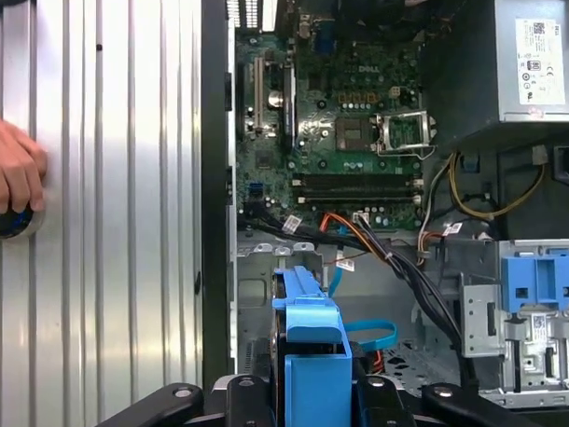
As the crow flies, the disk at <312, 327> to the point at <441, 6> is 40.1 cm.
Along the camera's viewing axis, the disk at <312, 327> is 11.7 cm out.
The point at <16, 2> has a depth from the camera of 45.7 cm.
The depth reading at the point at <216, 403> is 11.0 cm.
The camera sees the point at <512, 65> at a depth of 32.9 cm.
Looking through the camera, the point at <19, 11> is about 45.9 cm away.
